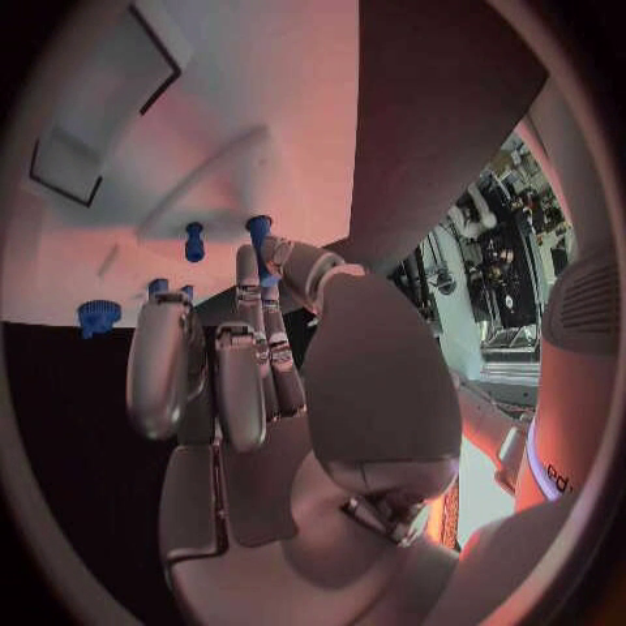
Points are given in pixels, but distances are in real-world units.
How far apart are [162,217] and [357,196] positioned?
16.2 centimetres

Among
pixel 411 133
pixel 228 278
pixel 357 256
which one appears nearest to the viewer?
pixel 411 133

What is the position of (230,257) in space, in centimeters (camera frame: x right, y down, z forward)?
(-7.9, -4.4, 16.4)

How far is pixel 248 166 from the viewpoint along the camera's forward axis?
0.273 feet

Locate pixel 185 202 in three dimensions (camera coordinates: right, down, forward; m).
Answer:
(-0.075, -0.053, 0.083)

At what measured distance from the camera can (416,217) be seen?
22.1 centimetres

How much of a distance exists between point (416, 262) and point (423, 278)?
5.0cm

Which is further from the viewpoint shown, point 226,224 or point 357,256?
point 357,256

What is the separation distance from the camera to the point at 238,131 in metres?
0.064

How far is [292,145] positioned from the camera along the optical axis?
3.31 inches

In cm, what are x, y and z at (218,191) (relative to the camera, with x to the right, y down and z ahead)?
(-5.4, -5.9, 8.8)

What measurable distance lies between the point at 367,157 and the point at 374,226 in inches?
4.81

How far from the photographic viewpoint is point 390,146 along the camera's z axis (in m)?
0.102

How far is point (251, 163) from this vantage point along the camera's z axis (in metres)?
0.083

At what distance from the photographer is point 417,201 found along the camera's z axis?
18.2cm

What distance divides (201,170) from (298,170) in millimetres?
60

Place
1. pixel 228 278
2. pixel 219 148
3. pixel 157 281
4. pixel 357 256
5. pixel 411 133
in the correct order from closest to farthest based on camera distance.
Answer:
pixel 219 148, pixel 411 133, pixel 157 281, pixel 228 278, pixel 357 256

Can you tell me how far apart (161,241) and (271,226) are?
0.301ft

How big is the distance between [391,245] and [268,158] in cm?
29.6

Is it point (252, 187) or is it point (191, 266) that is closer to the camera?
point (252, 187)

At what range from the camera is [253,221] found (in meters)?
0.123

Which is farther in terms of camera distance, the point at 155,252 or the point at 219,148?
the point at 155,252

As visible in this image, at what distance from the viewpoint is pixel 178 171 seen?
2.63 inches
